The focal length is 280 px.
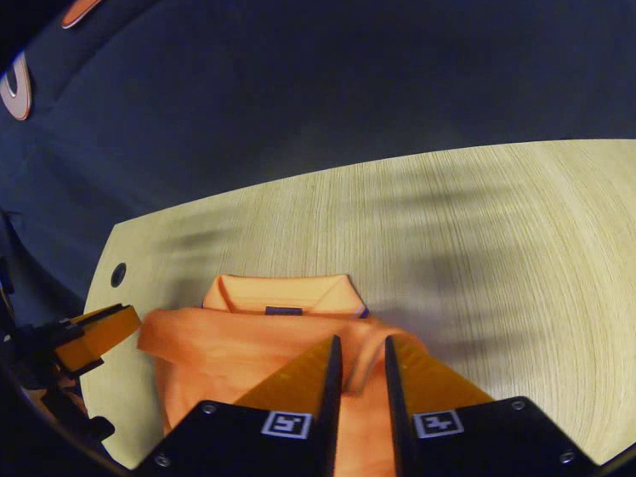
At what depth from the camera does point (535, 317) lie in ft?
0.502

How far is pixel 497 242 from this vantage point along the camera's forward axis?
0.659ft

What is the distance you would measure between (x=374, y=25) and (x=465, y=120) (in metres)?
0.144

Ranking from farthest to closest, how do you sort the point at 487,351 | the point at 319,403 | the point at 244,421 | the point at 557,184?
1. the point at 557,184
2. the point at 487,351
3. the point at 319,403
4. the point at 244,421

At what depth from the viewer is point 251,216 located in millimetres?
336

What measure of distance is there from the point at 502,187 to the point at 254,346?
0.954 feet

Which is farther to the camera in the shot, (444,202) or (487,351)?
(444,202)

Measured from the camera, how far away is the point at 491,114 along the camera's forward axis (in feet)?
0.675

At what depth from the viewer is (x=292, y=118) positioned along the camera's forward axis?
24.9cm

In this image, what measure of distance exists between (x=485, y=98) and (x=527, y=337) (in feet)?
0.798

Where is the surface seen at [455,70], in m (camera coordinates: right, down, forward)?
(0.111, -0.163, 0.168)

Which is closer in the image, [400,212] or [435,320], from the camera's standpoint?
[435,320]

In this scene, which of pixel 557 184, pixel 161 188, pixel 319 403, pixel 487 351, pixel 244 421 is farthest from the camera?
pixel 161 188

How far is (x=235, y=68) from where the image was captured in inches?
7.39

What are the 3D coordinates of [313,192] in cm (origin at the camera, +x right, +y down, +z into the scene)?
(-0.6, -6.1, 31.8)

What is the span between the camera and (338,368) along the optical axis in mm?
121

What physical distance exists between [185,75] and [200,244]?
0.239 metres

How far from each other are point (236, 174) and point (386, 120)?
0.207 metres

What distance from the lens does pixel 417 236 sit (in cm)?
23.7

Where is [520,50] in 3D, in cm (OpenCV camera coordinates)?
(16.0, -17.9, 12.4)

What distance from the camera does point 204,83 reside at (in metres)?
0.202

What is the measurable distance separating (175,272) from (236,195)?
0.149m
